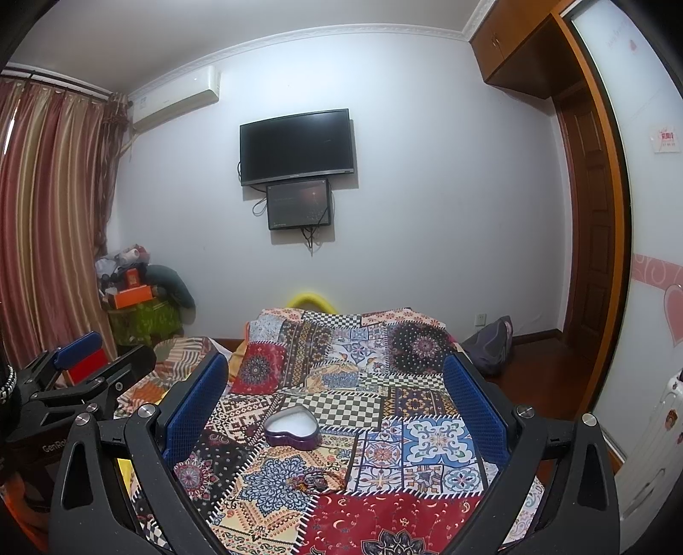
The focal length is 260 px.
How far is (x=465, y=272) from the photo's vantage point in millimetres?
1627

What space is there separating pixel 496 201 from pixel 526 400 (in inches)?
51.23

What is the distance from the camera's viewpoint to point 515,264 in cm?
157.4

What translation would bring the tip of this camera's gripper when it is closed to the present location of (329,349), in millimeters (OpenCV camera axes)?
(-15, 189, 734)

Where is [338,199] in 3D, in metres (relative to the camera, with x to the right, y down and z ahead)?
(0.030, -0.518, 1.599)

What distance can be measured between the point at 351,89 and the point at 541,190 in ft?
5.111

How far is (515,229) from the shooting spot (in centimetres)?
152.1

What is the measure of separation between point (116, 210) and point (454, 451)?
8.993ft

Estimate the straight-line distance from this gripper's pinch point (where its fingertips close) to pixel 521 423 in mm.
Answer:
92

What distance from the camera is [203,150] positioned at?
5.208 ft

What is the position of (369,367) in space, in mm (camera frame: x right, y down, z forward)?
(113, 271, 804)

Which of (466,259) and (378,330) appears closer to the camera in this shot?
(378,330)

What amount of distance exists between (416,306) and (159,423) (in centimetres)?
176.0

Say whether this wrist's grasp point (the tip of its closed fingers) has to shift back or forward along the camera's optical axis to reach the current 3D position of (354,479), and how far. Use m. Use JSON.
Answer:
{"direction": "forward", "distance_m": 0.185}

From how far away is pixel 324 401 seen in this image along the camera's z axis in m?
0.529

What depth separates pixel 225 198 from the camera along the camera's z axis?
1652mm

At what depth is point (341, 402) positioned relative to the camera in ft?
1.722

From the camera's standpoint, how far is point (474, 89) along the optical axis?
4.351 ft

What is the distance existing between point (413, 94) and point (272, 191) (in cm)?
116.8

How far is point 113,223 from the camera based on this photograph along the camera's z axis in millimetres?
1720

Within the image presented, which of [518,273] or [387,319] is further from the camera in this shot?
[518,273]

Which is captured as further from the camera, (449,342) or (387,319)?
(387,319)

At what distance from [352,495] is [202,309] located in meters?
1.872

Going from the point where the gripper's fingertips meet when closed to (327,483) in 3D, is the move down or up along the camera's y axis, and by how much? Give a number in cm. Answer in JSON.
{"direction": "down", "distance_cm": 25.6}

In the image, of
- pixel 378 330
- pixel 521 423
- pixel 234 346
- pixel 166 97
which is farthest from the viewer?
pixel 166 97

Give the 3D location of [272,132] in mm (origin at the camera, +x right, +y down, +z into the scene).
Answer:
(-395, -963, 1469)

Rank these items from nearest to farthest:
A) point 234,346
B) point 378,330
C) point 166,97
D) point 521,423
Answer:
1. point 521,423
2. point 378,330
3. point 234,346
4. point 166,97
